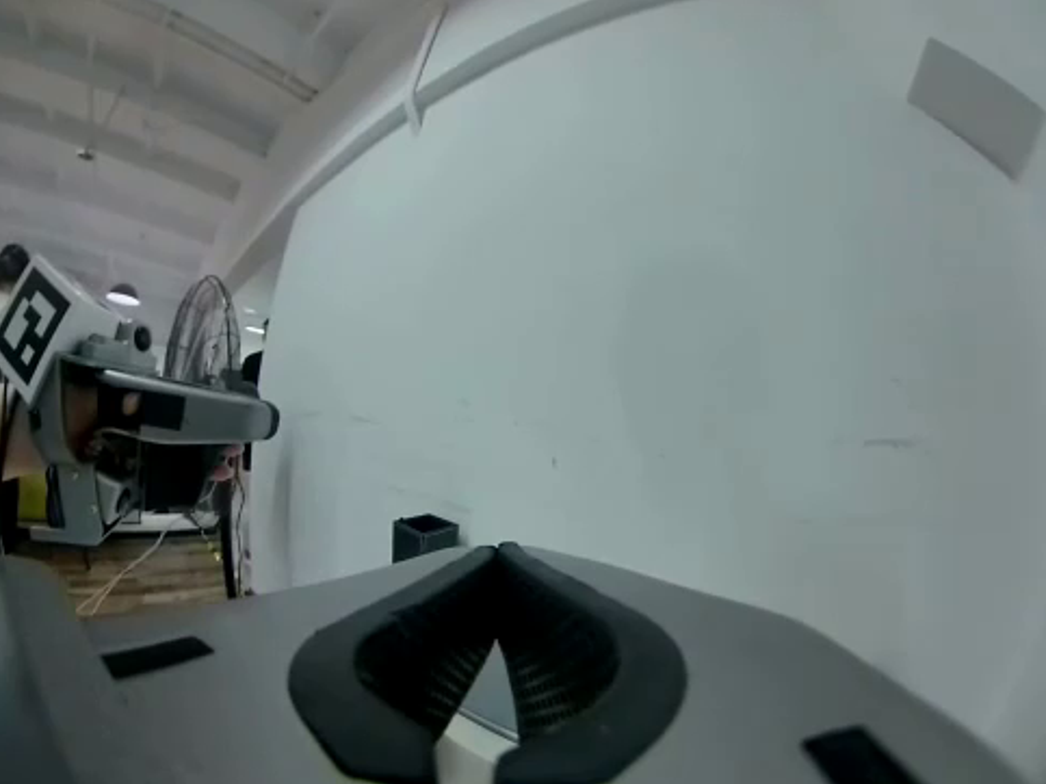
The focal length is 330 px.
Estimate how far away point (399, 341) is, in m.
0.820
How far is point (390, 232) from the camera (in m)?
0.948
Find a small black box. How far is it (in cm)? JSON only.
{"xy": [427, 536], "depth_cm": 53.6}
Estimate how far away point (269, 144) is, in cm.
271.8
